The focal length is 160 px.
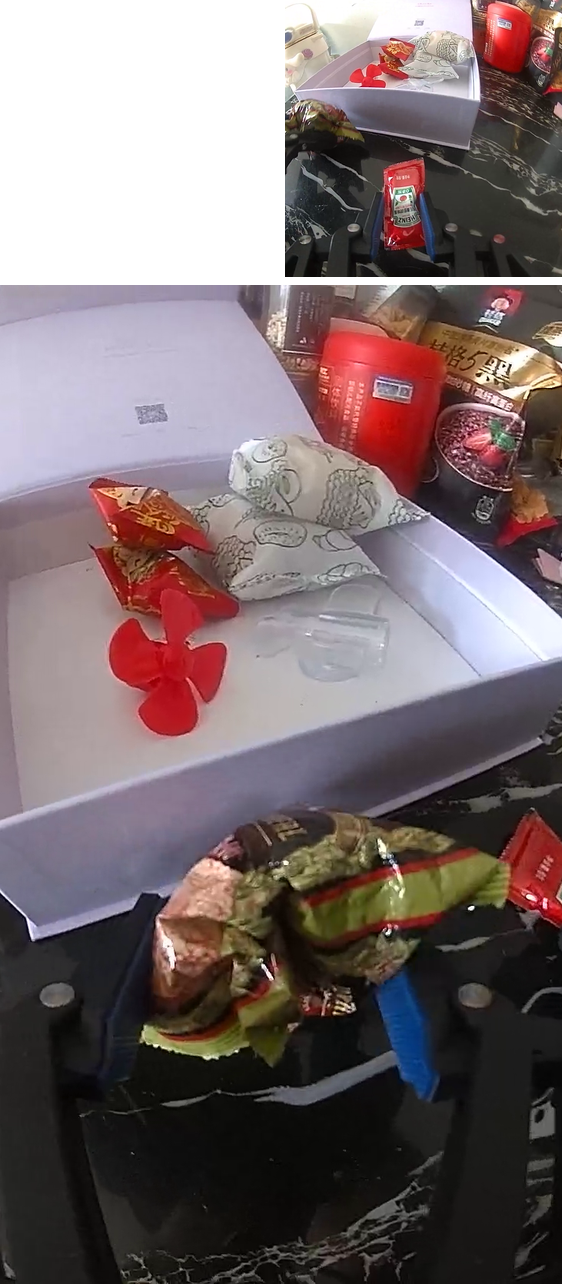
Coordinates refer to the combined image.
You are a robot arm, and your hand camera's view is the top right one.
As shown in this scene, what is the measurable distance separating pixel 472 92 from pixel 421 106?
9.1 centimetres

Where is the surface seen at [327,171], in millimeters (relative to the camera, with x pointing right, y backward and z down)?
(-100, -145, 33)

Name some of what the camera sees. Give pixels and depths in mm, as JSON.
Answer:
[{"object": "box", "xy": [403, 115], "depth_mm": 154}, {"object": "wrapper", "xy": [318, 120], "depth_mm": 119}, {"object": "red Heinz ketchup packet", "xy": [404, 204], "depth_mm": 114}]

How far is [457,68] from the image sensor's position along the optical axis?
0.955ft

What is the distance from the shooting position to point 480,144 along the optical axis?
16.9cm

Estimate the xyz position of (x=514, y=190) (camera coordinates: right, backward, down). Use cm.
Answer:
(9.0, -13.1, 4.7)

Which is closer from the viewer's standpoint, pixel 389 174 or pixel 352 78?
pixel 389 174

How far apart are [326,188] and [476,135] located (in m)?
0.170

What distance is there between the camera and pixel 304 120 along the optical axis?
4.60 inches

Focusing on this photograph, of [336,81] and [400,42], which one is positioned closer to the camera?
[336,81]

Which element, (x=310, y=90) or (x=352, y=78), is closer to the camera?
(x=310, y=90)

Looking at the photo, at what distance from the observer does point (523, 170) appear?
0.481 feet

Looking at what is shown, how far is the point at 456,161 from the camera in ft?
0.507

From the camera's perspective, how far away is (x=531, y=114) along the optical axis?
0.211 m

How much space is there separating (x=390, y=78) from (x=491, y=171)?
0.217m

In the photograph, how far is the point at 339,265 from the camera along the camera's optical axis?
0.042 metres

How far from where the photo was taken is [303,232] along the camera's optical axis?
98mm

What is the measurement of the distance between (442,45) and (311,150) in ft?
0.710
